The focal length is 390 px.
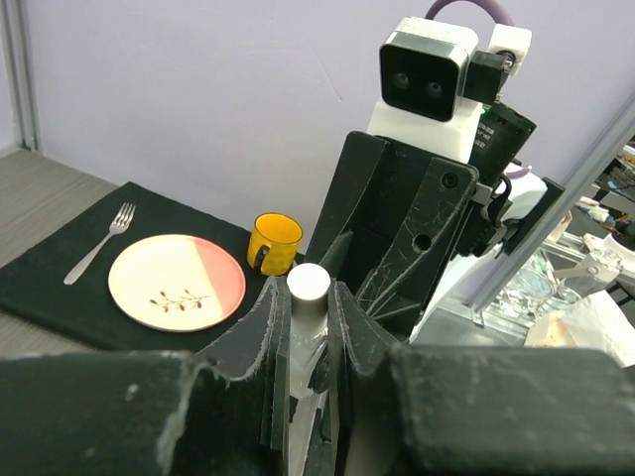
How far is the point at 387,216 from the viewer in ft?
0.69

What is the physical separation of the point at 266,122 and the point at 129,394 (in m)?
0.72

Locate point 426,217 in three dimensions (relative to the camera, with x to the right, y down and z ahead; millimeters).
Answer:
(51, -11, 183)

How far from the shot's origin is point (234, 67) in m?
0.66

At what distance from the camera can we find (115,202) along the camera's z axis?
0.73m

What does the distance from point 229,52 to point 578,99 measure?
1.838ft

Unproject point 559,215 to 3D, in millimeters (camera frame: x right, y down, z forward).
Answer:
(422, -43, 677)

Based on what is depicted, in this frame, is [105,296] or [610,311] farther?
[610,311]

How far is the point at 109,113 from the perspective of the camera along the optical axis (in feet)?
2.46

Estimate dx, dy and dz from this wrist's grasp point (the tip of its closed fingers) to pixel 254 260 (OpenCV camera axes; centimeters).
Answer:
(-10.9, 1.7, 53.7)

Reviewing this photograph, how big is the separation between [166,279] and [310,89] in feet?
1.29

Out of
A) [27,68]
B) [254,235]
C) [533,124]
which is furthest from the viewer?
[27,68]

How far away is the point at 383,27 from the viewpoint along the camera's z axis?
0.59 m

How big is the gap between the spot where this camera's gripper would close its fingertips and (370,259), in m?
0.08

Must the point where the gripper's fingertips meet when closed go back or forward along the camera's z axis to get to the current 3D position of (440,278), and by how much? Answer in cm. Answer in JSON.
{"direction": "forward", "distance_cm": 6.5}

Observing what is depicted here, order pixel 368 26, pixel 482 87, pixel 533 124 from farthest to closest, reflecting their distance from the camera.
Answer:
pixel 368 26
pixel 533 124
pixel 482 87

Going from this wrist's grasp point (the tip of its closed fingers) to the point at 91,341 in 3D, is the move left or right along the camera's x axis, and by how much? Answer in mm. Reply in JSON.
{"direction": "left", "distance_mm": 294}

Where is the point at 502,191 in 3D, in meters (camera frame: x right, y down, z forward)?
(0.165, -0.043, 0.347)

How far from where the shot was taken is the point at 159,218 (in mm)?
732

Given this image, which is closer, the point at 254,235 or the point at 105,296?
the point at 105,296

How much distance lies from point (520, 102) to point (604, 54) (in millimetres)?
119

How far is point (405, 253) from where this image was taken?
18.0 centimetres

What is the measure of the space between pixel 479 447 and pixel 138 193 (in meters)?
0.83

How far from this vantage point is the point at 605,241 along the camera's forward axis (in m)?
1.20

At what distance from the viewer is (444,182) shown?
18.6 centimetres

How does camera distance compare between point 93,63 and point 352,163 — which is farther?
point 93,63
